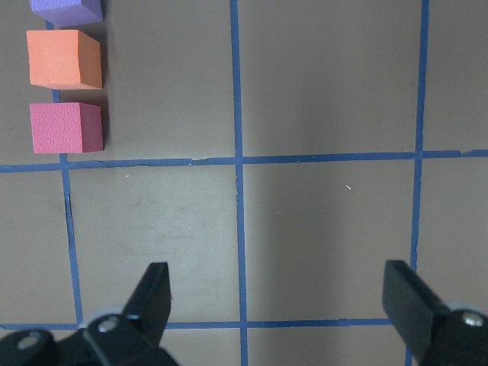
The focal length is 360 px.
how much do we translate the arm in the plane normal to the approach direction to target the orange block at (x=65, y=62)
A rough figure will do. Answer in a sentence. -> The gripper is lined up with the orange block at (x=65, y=62) once it moves 231 mm to the left and 121 mm up.
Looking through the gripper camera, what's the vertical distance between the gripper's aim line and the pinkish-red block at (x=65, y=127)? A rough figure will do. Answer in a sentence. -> To line the gripper up with the pinkish-red block at (x=65, y=127) in its own frame, it must move 47 mm up.
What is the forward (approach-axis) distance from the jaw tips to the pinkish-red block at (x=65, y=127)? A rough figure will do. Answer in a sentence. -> For the fingertips to be even with the pinkish-red block at (x=65, y=127), the arm must advance 272 mm.
